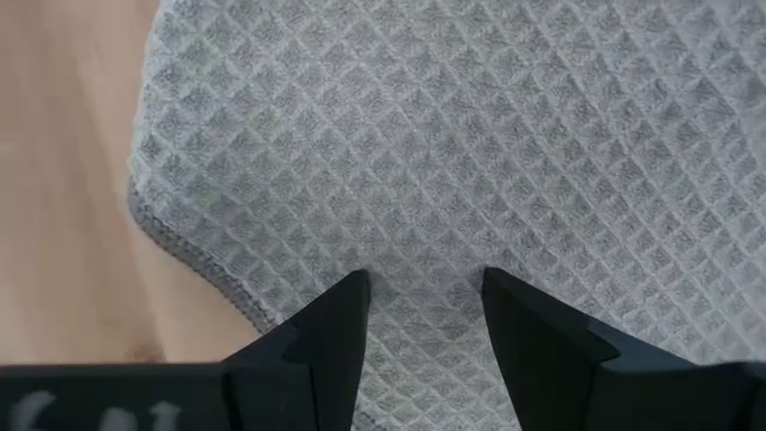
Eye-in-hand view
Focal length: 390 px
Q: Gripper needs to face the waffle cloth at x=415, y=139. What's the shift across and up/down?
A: You'd go 3 mm left and 41 mm up.
